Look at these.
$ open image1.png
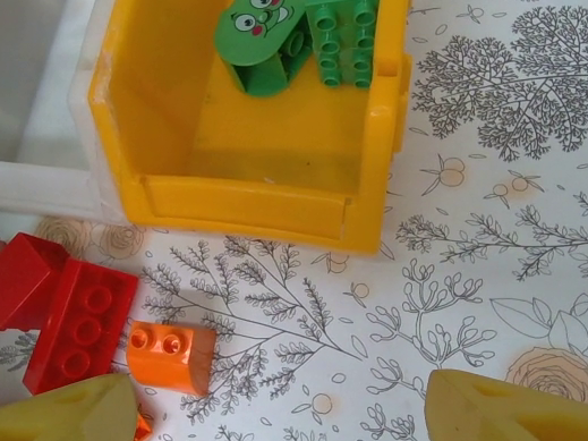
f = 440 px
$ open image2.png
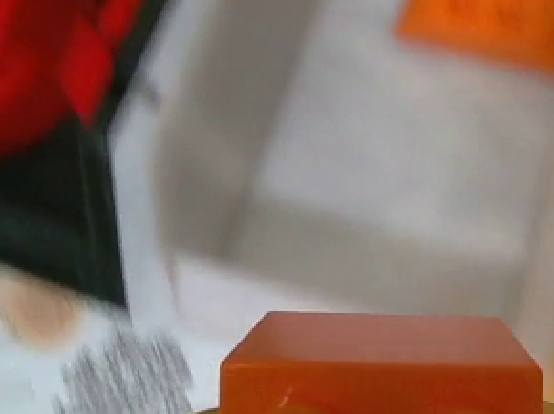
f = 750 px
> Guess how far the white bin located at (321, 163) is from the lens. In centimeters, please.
26.3cm.
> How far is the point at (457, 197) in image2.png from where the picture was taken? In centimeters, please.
24.9cm.
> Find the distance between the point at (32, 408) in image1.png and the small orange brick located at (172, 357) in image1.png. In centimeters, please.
12.2cm.
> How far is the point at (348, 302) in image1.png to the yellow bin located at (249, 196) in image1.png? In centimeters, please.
7.0cm.
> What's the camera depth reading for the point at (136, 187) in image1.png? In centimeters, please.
19.6cm.
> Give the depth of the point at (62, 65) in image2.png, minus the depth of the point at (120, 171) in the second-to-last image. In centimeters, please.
6.6cm.
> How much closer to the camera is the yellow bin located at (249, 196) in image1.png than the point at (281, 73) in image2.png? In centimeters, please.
7.5cm.
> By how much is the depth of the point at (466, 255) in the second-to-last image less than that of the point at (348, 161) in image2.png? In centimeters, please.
5.4cm.
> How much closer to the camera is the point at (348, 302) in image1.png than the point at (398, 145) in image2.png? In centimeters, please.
4.7cm.
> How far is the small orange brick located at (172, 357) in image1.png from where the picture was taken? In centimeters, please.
19.1cm.
